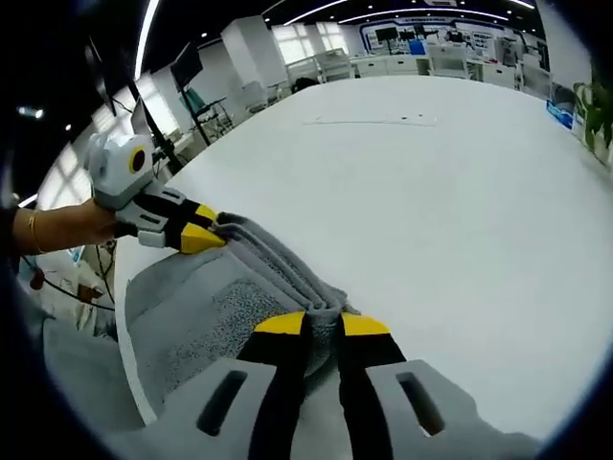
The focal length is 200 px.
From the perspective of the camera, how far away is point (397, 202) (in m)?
0.183

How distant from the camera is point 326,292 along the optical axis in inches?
4.92

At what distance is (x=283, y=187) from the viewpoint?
0.263m

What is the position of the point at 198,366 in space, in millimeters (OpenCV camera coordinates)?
(-79, 96, 92)

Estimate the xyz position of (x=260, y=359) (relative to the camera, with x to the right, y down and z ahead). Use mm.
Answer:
(-21, 51, 61)

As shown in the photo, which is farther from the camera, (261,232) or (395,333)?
(261,232)

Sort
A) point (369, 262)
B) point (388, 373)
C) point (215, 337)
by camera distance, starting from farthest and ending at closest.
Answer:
point (369, 262)
point (215, 337)
point (388, 373)

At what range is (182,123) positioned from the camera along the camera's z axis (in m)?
3.381

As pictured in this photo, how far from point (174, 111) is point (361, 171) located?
16.244 ft

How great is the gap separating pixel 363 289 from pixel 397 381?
0.091 meters

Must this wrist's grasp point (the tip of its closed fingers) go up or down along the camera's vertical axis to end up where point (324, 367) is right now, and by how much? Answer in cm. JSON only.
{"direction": "down", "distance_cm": 3.4}

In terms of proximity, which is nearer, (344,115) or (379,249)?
(379,249)

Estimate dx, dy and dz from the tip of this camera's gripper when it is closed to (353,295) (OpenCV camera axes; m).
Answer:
(0.015, -0.004, 0.009)

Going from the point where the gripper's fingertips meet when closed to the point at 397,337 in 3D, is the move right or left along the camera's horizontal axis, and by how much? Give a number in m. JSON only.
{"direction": "right", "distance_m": 0.040}

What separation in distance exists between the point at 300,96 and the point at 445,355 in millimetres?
963

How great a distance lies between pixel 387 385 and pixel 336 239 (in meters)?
0.137

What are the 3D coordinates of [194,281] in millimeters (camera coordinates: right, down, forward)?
(-109, 52, 153)

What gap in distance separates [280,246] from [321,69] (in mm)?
3005

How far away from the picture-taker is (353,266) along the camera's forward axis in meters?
0.152

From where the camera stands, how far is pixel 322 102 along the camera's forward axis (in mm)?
563

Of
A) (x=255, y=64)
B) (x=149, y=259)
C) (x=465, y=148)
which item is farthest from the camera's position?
(x=255, y=64)

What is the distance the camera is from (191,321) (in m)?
0.122

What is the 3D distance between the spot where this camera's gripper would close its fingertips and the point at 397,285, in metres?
0.048

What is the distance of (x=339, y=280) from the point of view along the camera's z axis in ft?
0.487

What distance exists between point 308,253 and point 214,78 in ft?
17.305

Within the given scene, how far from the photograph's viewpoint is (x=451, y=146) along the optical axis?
21.6 cm

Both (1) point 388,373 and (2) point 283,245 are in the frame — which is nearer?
(1) point 388,373
